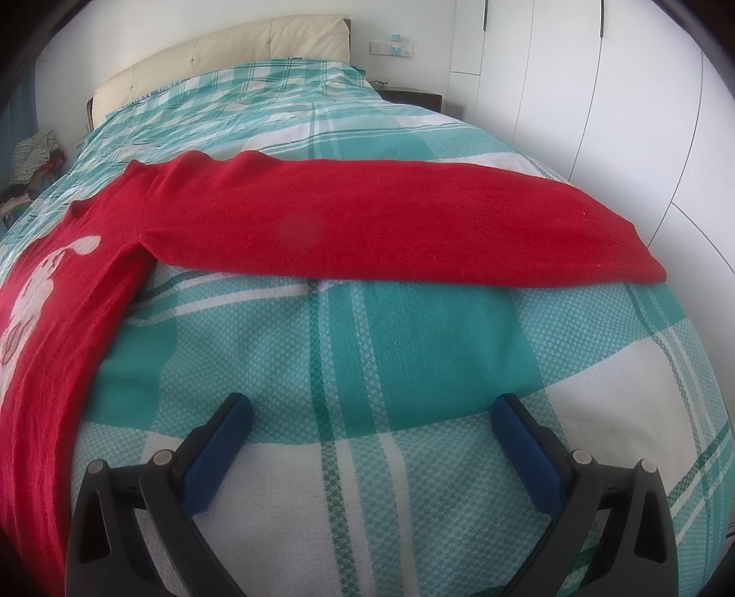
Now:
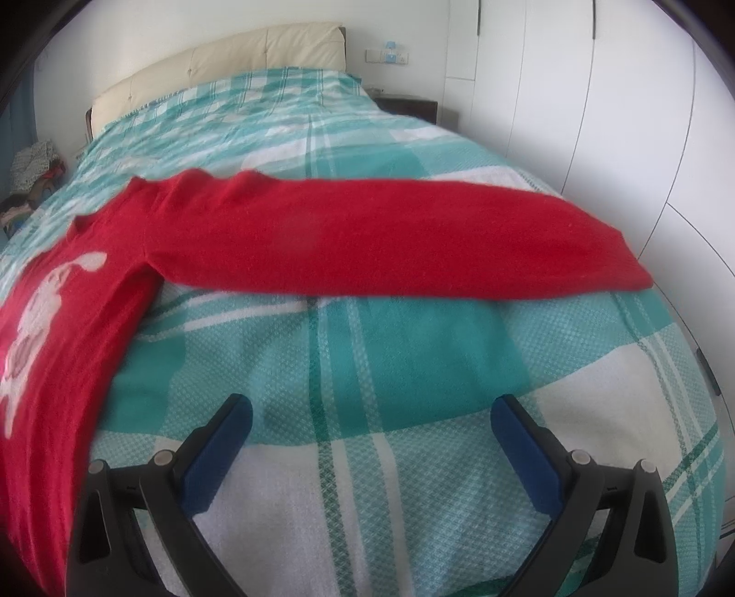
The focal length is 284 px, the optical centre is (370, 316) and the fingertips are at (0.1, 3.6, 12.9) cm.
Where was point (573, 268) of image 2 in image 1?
[587, 257]
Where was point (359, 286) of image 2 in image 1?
[365, 269]
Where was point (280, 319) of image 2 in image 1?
[278, 304]
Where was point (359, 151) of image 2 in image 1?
[364, 135]
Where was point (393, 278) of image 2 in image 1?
[402, 261]
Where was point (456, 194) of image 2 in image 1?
[466, 176]
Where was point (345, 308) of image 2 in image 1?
[349, 292]
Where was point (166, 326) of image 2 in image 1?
[157, 310]
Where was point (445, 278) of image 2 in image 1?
[457, 263]
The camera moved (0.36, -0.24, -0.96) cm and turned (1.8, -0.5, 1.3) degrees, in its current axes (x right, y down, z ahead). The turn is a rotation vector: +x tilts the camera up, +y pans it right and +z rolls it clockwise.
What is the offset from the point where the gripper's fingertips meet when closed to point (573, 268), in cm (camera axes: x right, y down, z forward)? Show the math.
In image 1: (587, 257)
Lens distortion: too large to triangulate
Estimated depth ≈ 12.9 cm
Right of the camera ≈ 11.5 cm
Down from the camera ≈ -2.7 cm
Offset = (right, down, depth) - fingertips = (11.5, -2.7, 12.9) - (0.1, 3.6, 12.9) = (11.4, -6.3, 0.0) cm
Between the fingers? no
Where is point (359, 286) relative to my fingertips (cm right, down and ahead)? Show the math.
In image 1: (365, 269)
Lens distortion: small
Without the rotation = (365, 269) rotated by (-1.8, 0.5, -1.3) degrees = (367, 278)
Parallax in x = 367 - 359 = 8 px, too small to triangulate
Estimated depth ≈ 13.9 cm
Right of the camera = (x - centre x) × depth / focal length = (359 - 370) × 13.9 / 284 = -0.5 cm
Down from the camera = (y - centre y) × depth / focal length = (286 - 316) × 13.9 / 284 = -1.5 cm
Offset = (right, down, depth) - fingertips = (-0.5, -1.5, 13.9) - (0.1, 3.6, 12.9) = (-0.6, -5.1, 1.0) cm
Between the fingers? no
